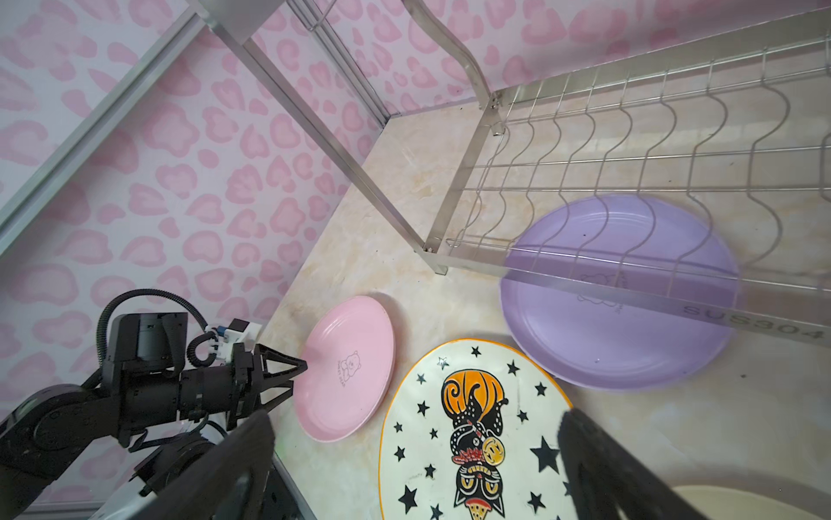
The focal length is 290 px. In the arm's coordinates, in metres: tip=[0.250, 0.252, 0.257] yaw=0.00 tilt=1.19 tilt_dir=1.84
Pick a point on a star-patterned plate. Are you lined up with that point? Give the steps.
Star-patterned plate: at (471, 461)
Spot straight below the gripper: (562, 466)
Gap right in the picture ≈ -0.083 m
Gap up in the picture ≈ 0.008 m
Picture right, in the arm's axes = (cos(yaw), sin(yaw)) = (cos(0.00), sin(0.00)) = (1.000, 0.000)
Picture up, in the arm's axes = (-sin(yaw), cos(yaw)) = (0.000, 1.000)
Move = gap right * picture right + gap up * picture up = -0.083 * (1.000, 0.000) + 0.008 * (0.000, 1.000) = (-0.083, 0.008) m
Goal = tip + move = (0.250, 0.252) + (-0.083, 0.008) = (0.167, 0.260) m
Length of the move = sqrt((-0.083)^2 + 0.008^2) = 0.083 m
Lined up (within 0.02 m)? 0.083 >= 0.02, so no
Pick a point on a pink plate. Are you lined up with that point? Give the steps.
Pink plate: at (350, 343)
Spot straight below the gripper: (562, 466)
Gap right in the picture ≈ -0.277 m
Gap up in the picture ≈ 0.169 m
Picture right, in the arm's axes = (cos(yaw), sin(yaw)) = (cos(0.00), sin(0.00)) = (1.000, 0.000)
Picture up, in the arm's axes = (-sin(yaw), cos(yaw)) = (0.000, 1.000)
Move = gap right * picture right + gap up * picture up = -0.277 * (1.000, 0.000) + 0.169 * (0.000, 1.000) = (-0.277, 0.169) m
Goal = tip + move = (0.250, 0.252) + (-0.277, 0.169) = (-0.027, 0.421) m
Length of the move = sqrt((-0.277)^2 + 0.169^2) = 0.324 m
Lined up (within 0.02 m)? 0.324 >= 0.02, so no
